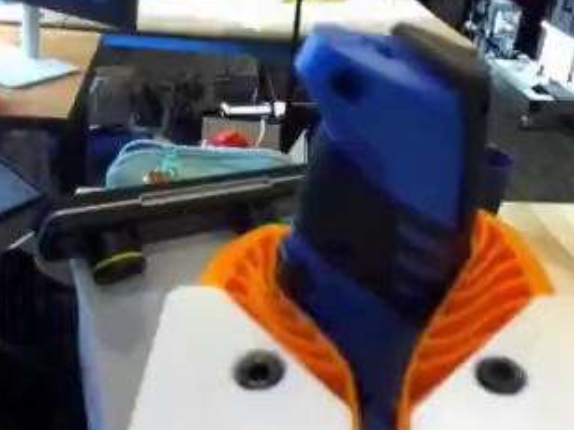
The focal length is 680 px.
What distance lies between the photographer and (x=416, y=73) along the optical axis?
0.514 feet

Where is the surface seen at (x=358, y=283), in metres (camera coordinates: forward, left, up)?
(0.172, -0.018, -0.017)

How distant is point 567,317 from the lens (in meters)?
0.132

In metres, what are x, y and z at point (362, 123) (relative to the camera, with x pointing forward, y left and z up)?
(0.161, -0.018, 0.022)

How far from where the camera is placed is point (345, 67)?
16.0 cm

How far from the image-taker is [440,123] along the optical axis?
0.155 m

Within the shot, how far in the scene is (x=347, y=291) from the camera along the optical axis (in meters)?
0.174

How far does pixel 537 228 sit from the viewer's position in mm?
988

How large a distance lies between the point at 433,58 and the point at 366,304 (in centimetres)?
6.4

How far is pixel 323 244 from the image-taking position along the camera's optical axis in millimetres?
173

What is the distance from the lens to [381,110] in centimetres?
15.8

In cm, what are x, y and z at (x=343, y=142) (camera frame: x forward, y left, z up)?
(16.3, -1.4, 1.8)

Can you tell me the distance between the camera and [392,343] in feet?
0.569
